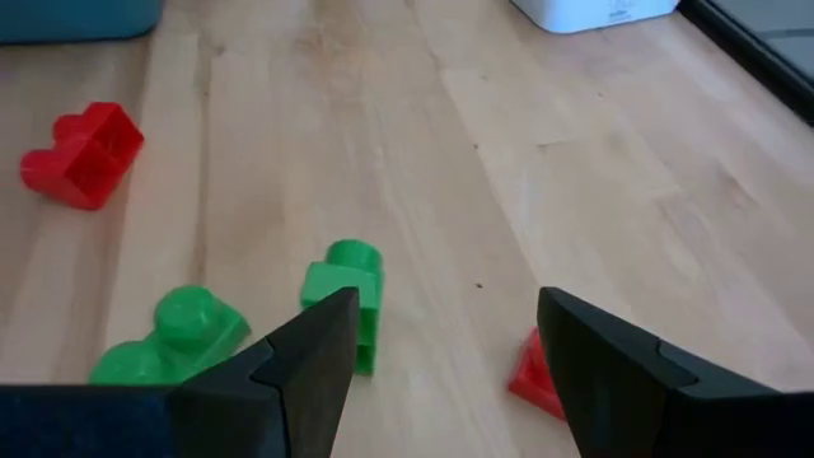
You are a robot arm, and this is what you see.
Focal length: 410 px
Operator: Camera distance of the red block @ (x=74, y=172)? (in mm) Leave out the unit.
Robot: 232
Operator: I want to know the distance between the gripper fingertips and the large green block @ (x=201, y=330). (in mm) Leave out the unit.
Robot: 128
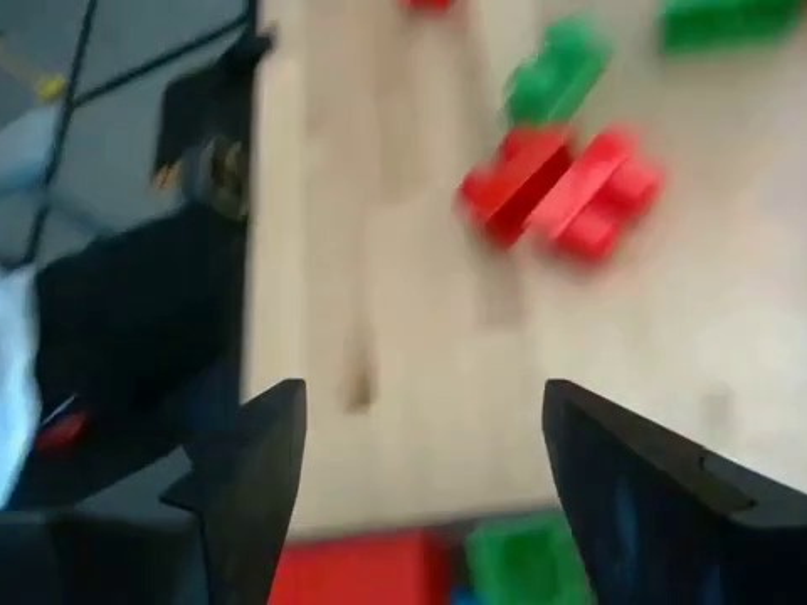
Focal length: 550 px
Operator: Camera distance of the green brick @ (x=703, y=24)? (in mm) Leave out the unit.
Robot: 285
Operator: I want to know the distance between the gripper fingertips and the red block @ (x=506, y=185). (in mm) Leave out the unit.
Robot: 203
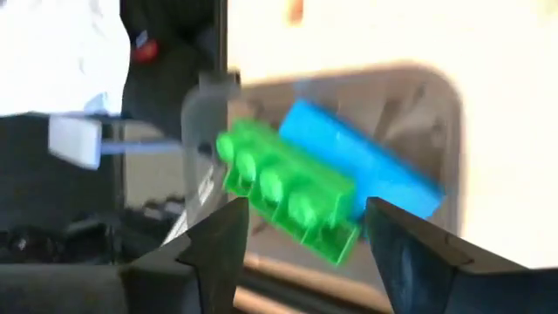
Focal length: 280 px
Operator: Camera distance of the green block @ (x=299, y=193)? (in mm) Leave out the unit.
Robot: 196
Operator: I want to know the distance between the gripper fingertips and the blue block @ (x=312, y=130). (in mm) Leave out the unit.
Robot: 116
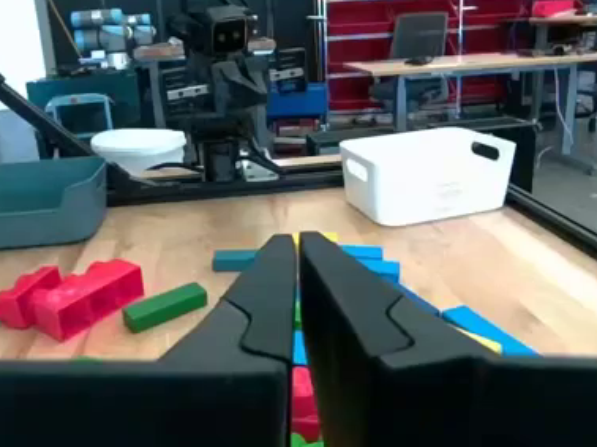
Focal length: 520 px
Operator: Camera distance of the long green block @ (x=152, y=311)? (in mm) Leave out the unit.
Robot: 446
